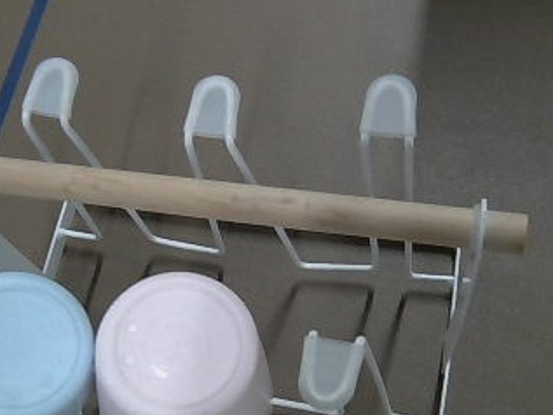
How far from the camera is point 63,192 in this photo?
0.292 meters

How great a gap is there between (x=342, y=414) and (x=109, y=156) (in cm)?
21.4

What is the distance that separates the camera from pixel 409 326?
431 millimetres

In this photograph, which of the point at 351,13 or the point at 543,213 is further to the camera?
the point at 351,13

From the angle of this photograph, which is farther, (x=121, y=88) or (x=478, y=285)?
(x=121, y=88)

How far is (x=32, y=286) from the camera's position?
0.297 m

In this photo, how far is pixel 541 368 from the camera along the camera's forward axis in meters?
0.414

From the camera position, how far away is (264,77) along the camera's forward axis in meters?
0.511

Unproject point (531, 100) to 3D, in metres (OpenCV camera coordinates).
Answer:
(0.150, -0.062, 0.483)

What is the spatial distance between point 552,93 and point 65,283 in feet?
1.002

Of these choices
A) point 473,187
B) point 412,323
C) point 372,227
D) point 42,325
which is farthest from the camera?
point 473,187

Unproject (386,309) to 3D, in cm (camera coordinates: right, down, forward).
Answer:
(6.0, 5.6, 43.7)

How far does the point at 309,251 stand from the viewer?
457 mm

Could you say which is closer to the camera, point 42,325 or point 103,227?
point 42,325

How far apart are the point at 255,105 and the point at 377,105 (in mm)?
201

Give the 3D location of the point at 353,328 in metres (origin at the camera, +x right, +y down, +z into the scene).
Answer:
(0.042, 0.066, 0.434)

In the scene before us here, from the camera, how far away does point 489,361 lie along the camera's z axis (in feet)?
1.372

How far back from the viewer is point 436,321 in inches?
16.97

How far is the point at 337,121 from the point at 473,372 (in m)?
0.170

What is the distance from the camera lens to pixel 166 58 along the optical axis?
1.726 ft

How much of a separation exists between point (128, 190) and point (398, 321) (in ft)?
0.656

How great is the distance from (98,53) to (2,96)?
68 millimetres

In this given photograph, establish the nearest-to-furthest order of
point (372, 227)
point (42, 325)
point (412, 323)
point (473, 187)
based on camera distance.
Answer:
point (372, 227) < point (42, 325) < point (412, 323) < point (473, 187)
